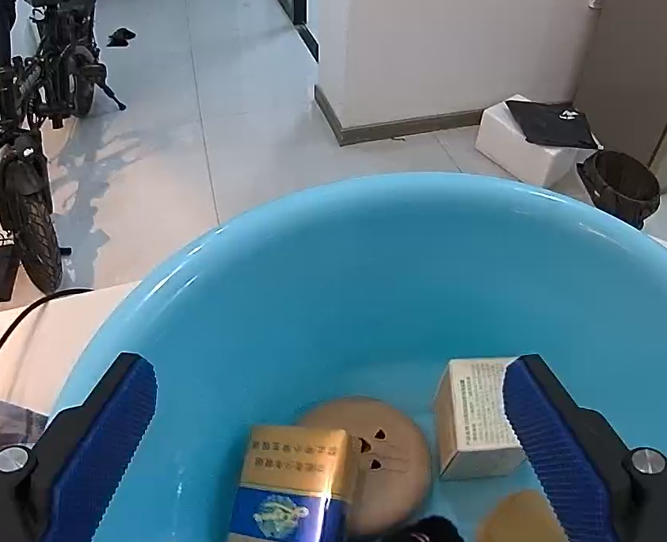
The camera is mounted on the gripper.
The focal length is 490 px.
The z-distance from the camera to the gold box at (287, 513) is 19.9 centimetres.
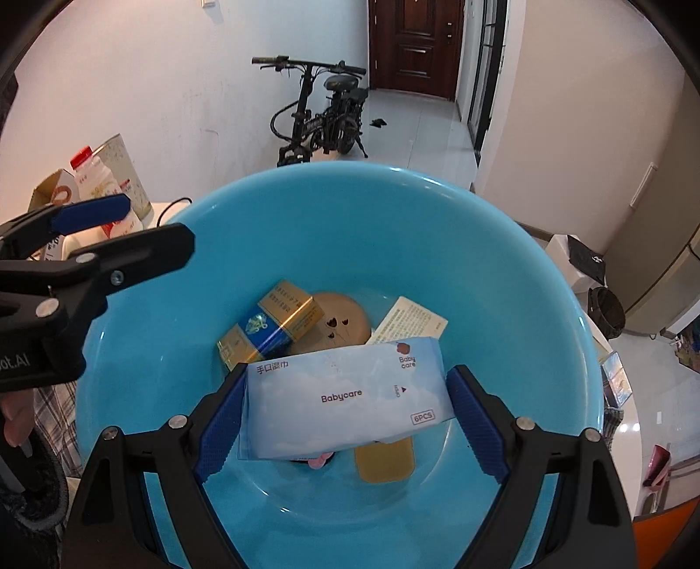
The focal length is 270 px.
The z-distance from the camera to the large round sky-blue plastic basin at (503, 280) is 15.7 centimetres.
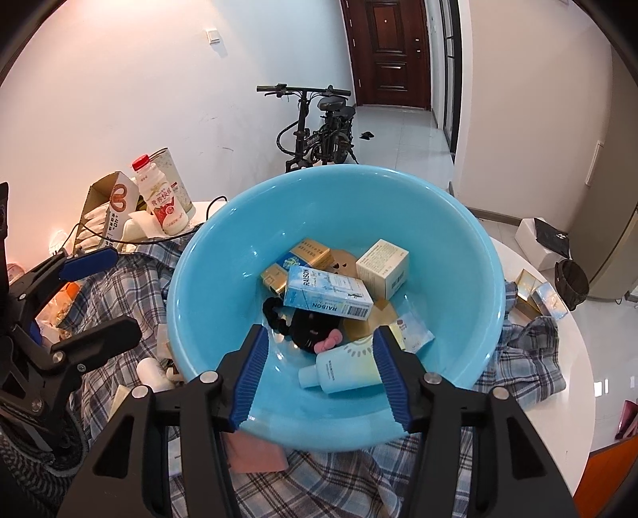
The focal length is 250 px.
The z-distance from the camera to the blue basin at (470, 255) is 19.1 centimetres.
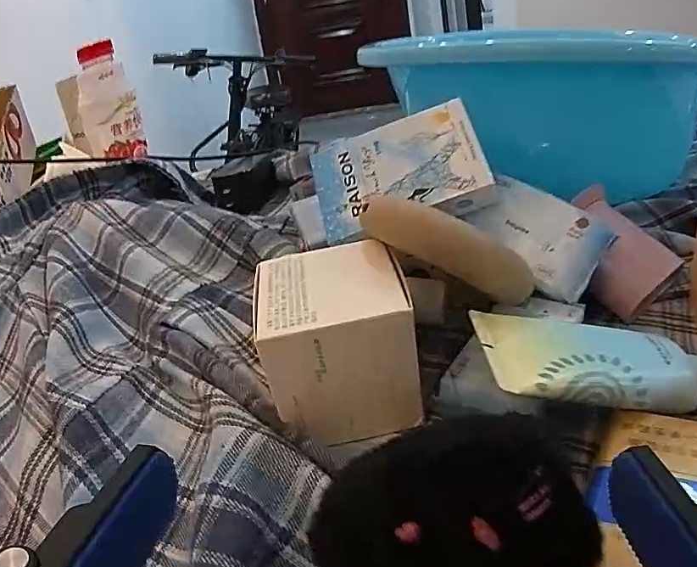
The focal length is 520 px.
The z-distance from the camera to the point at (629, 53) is 22.7 centimetres.
